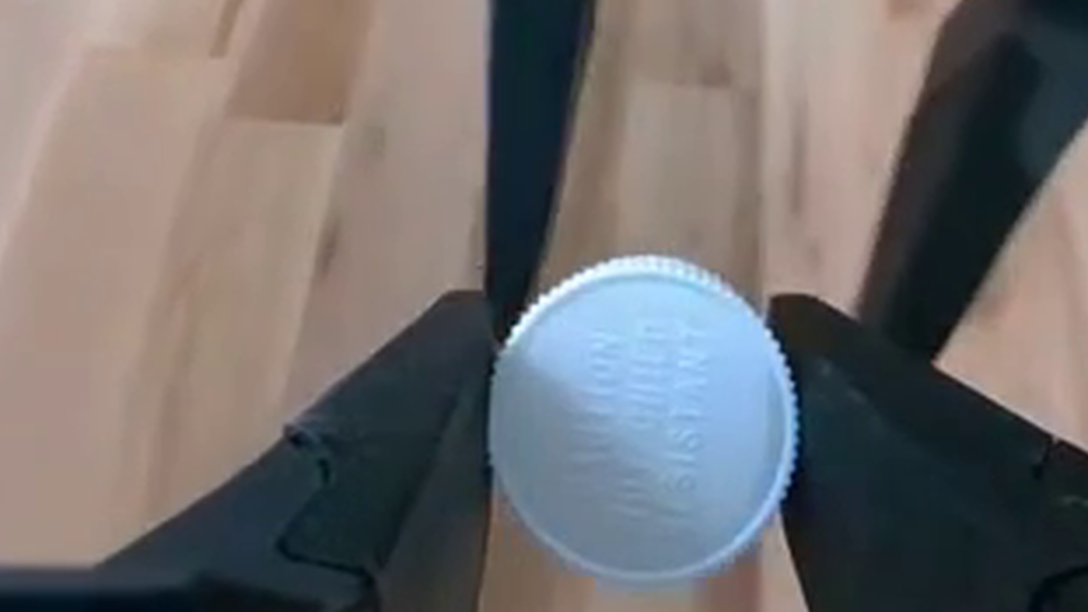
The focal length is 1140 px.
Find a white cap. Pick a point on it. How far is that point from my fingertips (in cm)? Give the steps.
Where the fingertips would meet: pixel (651, 350), depth ≈ 11.0 cm
White cap: pixel (645, 389), depth ≈ 9.3 cm
Ahead = object depth − fingertip depth = 9.3 − 11.0 = -1.7 cm
Right of the fingertips ≈ -0.2 cm
Down from the fingertips ≈ 0.0 cm
Total distance = √(ahead² + right² + down²) = √((-1.7)² + (-0.2)² + 0.0²) = 1.7 cm
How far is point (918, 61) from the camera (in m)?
0.380
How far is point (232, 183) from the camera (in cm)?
34.6
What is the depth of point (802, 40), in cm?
38.4
